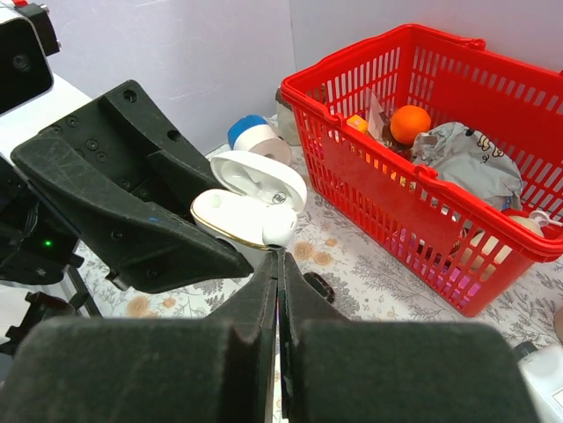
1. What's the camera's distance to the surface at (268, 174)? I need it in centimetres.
15.5 centimetres.
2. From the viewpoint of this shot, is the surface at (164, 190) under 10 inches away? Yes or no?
Yes.
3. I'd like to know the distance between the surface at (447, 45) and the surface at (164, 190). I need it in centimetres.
60.7 centimetres.
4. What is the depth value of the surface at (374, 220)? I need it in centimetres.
57.5 centimetres.
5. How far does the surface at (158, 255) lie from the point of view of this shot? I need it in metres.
0.183 metres.
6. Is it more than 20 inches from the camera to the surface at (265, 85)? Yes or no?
Yes.
